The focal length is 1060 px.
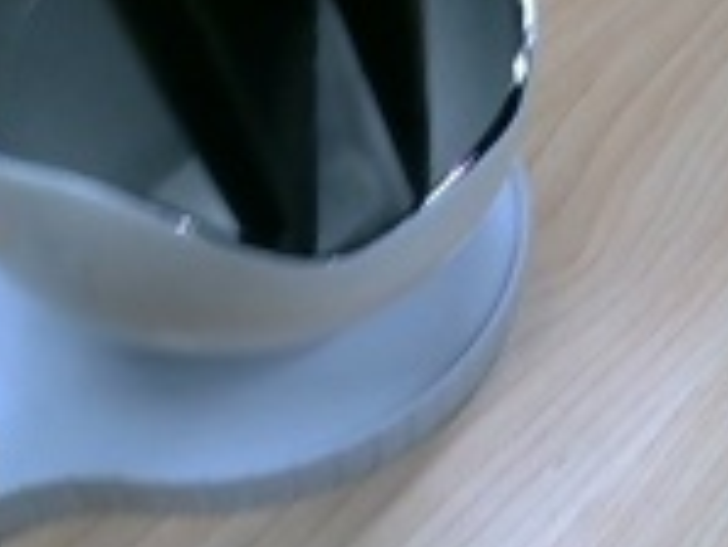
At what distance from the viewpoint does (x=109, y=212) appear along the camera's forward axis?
18.5 cm

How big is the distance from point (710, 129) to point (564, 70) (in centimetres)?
4.8

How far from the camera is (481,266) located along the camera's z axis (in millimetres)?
268

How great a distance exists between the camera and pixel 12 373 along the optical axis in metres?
0.252

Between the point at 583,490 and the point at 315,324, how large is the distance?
7.8cm

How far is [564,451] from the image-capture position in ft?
0.818

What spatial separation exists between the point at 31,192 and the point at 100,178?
7.7cm

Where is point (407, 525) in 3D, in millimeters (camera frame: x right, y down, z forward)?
(10, 58, 238)

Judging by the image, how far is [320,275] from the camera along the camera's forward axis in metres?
0.200

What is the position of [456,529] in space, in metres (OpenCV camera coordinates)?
(0.021, 0.058, 0.237)

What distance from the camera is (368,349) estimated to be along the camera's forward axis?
0.832 feet

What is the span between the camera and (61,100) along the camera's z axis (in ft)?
0.814

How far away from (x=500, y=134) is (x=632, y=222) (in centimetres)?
9.2

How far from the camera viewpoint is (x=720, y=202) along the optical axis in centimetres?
29.9

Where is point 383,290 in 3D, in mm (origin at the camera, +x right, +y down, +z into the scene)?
(4, 4, 216)

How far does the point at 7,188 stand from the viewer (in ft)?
0.624
